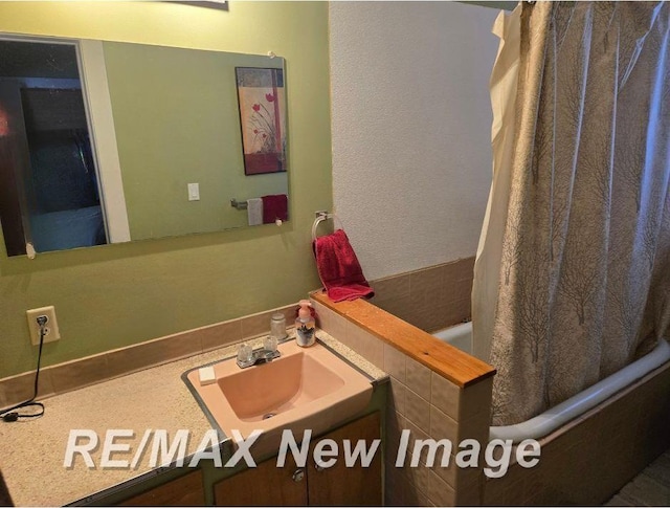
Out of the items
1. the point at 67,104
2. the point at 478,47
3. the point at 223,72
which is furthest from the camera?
the point at 478,47

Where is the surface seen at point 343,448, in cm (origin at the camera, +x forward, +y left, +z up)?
(126, -3, -59)

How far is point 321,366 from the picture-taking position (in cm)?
137

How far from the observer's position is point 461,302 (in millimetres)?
2102

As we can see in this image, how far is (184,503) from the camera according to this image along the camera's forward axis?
101 cm

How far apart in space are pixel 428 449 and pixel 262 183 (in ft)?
3.27

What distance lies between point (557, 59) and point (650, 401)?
1448mm

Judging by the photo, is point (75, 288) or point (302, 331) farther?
point (302, 331)

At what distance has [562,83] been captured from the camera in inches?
51.3

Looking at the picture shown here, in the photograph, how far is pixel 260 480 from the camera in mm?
1116

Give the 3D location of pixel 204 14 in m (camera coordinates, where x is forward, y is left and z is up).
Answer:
(1.26, 0.39, 0.72)

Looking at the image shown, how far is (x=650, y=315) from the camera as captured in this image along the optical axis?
6.32 feet

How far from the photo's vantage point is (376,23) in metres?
1.58

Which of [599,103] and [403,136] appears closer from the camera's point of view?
[599,103]

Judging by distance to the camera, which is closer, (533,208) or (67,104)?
(67,104)

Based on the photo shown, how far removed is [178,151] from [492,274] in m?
1.10

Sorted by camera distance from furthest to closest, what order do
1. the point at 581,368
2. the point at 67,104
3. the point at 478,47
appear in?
the point at 478,47 → the point at 581,368 → the point at 67,104

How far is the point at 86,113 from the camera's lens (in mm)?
1144

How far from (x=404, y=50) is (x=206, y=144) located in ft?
2.96

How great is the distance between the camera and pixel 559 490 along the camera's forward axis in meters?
1.50

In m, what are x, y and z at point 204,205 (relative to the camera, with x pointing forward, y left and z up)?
(1.36, 0.42, 0.16)

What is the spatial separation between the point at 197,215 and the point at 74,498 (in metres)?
0.80

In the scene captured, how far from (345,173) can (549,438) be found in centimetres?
117
